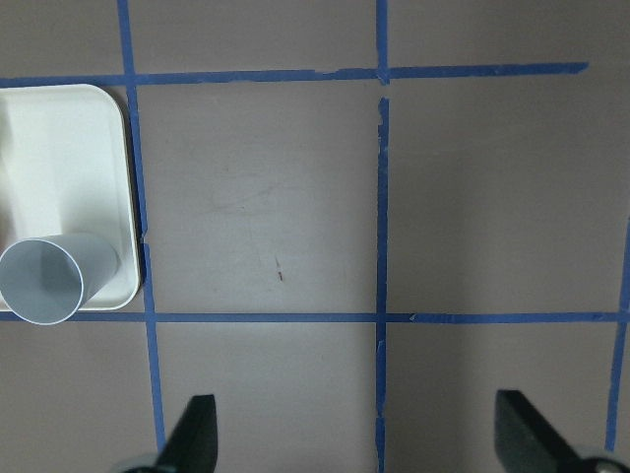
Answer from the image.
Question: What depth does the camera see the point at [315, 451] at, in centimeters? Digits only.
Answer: 50.0

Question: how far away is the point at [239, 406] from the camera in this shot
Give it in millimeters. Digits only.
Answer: 494

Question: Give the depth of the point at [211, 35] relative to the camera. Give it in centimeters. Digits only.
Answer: 42.3

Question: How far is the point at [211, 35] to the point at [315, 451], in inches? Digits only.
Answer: 17.3

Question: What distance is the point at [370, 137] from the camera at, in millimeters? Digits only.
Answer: 434

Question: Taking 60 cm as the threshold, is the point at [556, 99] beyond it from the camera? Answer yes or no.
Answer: No.

